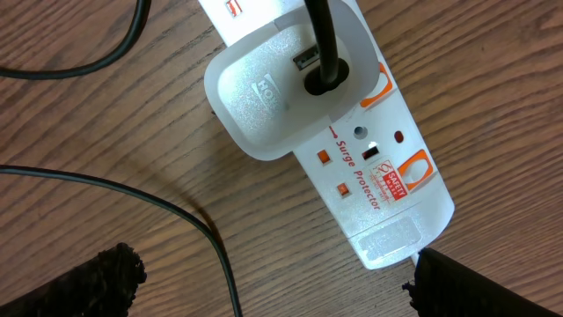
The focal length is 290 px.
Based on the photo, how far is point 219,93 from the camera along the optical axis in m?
0.122

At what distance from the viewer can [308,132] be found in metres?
0.124

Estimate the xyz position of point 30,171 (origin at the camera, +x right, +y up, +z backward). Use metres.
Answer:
(-0.139, -0.008, -0.158)

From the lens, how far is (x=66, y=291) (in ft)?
0.209

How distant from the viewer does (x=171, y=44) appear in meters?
0.166

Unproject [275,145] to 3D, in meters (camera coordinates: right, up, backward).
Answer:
(-0.001, 0.005, -0.128)

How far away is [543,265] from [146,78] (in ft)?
0.995

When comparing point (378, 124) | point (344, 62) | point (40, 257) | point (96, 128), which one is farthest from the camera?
point (40, 257)

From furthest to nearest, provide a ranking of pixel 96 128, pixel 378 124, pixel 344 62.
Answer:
1. pixel 96 128
2. pixel 378 124
3. pixel 344 62

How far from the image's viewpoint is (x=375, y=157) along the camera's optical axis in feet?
0.513

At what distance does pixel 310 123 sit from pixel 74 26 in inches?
5.98

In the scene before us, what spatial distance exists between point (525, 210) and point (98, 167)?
0.291m

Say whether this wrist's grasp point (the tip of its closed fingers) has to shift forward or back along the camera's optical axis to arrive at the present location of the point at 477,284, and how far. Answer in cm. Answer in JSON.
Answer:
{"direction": "back", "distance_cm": 2.7}

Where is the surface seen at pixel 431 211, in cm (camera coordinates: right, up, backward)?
(9.0, -3.2, -16.7)

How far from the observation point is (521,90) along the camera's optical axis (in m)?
0.172

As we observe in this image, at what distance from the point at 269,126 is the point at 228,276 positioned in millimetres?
135

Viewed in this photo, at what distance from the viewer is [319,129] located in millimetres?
125

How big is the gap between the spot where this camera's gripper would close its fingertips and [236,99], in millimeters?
67

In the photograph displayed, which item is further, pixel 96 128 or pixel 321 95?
pixel 96 128

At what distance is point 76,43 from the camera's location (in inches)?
6.54

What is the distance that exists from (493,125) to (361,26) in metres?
0.124

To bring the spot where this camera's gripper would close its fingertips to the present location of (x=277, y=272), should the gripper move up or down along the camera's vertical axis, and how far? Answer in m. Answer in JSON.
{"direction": "down", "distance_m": 0.050}

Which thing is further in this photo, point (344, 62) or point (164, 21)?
point (164, 21)

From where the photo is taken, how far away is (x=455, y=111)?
17.5 cm

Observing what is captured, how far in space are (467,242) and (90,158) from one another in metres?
0.266

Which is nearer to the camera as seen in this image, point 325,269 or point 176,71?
point 176,71

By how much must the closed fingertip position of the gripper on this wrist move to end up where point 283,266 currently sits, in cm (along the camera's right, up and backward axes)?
(0.4, -4.5, -11.3)
